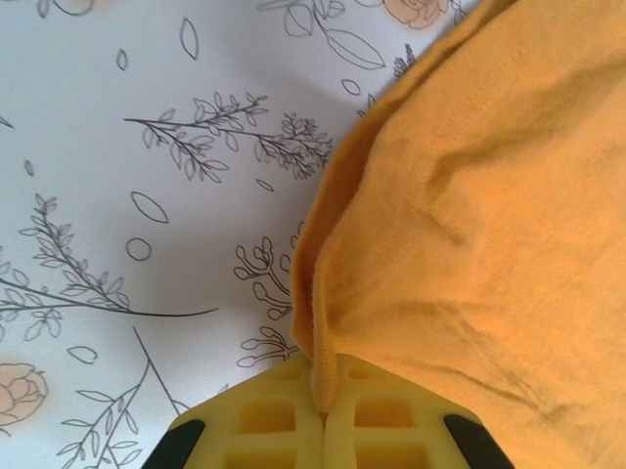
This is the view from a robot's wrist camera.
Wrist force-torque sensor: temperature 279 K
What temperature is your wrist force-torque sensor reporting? 279 K
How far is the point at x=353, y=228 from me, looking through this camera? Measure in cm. Approximately 11.7 centimetres.
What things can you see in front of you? Orange fabric, yellow gripper fingers, and a patterned white surface.
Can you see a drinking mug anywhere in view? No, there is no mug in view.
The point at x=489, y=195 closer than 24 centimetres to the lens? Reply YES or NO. YES
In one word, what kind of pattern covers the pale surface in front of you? Floral
